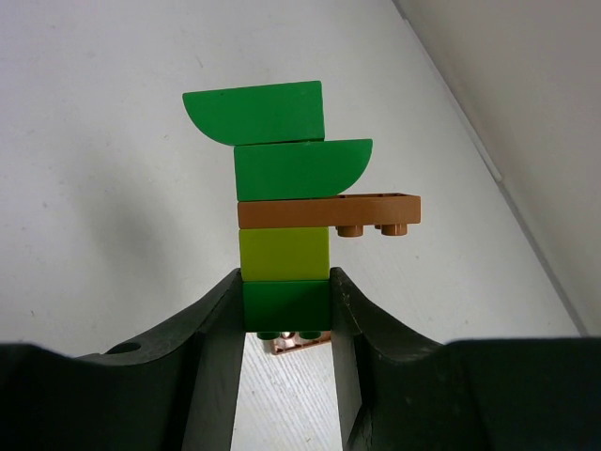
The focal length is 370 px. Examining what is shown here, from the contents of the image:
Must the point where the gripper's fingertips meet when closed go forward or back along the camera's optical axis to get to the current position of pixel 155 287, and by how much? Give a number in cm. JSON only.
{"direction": "forward", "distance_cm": 12.8}

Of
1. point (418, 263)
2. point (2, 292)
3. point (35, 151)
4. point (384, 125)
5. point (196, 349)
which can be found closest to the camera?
point (196, 349)

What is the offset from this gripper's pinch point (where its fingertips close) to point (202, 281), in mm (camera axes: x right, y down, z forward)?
(-74, 23, 143)

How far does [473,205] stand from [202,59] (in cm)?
32.7

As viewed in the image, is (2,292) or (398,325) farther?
(2,292)

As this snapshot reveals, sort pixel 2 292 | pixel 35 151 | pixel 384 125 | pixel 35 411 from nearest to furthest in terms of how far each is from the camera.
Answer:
pixel 35 411
pixel 2 292
pixel 35 151
pixel 384 125

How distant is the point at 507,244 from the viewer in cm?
43.1

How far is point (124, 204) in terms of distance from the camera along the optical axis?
28.3cm

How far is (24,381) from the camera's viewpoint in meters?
0.03

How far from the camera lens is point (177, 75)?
1.066 feet

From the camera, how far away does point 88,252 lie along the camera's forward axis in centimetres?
26.6

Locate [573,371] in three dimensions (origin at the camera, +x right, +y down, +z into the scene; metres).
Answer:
(0.024, 0.013, 0.032)

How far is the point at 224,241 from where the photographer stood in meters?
0.31

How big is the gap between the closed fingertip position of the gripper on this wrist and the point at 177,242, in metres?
0.17

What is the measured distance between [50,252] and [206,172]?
0.420ft

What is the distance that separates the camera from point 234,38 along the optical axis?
0.36 m

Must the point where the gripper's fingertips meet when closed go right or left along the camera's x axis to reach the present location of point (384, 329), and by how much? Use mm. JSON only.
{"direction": "right", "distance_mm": 24}

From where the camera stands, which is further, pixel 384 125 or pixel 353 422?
pixel 384 125

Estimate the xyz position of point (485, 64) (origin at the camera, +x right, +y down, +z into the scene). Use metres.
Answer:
(0.215, -0.193, 0.434)

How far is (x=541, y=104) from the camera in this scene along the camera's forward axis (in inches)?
15.85

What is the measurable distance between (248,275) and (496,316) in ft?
1.18

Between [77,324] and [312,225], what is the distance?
21.3 centimetres

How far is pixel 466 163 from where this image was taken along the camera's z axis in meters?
0.44

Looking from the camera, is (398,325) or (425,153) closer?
(398,325)

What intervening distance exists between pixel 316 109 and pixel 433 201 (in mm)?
312

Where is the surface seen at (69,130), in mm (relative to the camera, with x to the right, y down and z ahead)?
(-178, -75, 281)

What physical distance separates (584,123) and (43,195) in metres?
0.50
